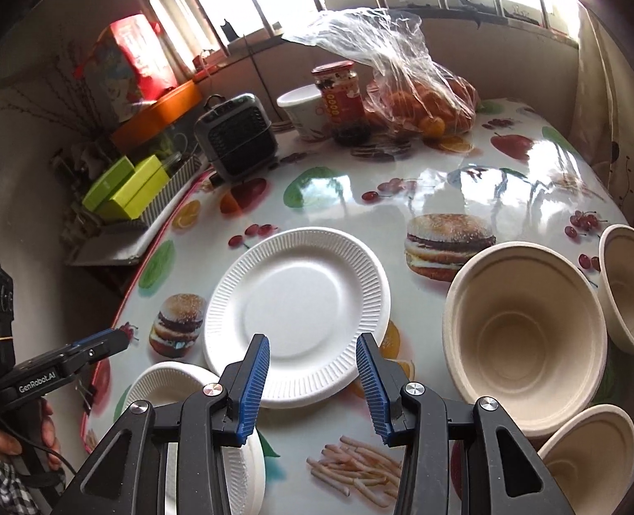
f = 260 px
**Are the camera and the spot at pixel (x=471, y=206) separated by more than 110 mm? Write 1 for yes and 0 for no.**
1

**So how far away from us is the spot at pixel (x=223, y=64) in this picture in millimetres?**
About 524 mm.

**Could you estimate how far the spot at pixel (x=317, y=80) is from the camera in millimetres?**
About 315 mm.

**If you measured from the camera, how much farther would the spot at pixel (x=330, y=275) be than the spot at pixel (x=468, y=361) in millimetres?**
About 87 mm.

